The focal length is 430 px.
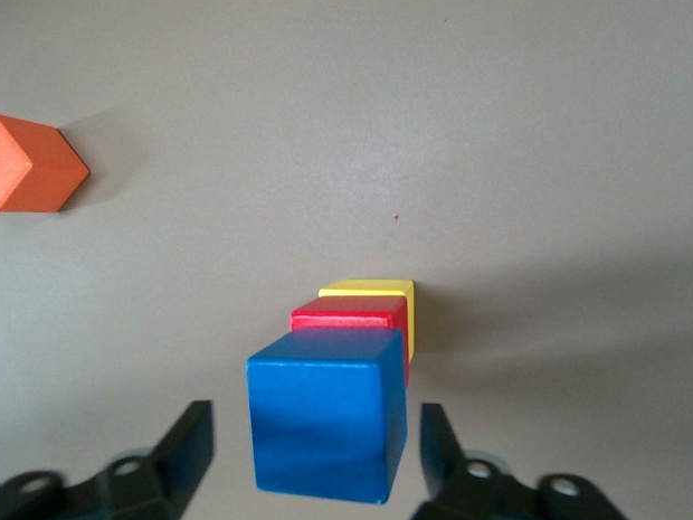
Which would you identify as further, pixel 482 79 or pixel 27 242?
pixel 27 242

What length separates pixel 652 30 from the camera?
0.24m

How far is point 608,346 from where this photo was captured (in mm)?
255

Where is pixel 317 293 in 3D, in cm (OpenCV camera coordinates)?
(-2.0, 2.3, 29.9)

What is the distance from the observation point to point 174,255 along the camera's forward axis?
0.33 metres

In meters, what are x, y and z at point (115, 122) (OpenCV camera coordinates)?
(-0.177, -0.105, 0.331)

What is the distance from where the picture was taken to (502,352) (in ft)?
0.89

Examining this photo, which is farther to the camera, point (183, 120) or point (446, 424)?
point (183, 120)

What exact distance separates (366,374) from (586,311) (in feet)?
0.60

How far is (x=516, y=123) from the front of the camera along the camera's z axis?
258 mm

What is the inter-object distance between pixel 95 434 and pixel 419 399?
27.7 cm

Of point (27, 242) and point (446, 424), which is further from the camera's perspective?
point (27, 242)

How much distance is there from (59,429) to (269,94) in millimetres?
335

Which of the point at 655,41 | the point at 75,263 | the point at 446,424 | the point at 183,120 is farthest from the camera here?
the point at 75,263

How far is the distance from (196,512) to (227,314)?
0.544 feet

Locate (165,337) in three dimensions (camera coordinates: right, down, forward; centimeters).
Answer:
(-14.0, 6.0, 33.6)

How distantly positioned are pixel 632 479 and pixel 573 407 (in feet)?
0.18

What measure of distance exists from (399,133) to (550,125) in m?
0.09

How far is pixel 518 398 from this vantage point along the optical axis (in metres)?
0.27

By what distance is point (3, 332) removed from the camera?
0.38 meters

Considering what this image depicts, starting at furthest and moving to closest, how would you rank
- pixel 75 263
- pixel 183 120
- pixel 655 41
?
pixel 75 263 > pixel 183 120 > pixel 655 41

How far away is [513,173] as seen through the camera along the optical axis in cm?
26.1

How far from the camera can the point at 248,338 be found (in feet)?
1.04
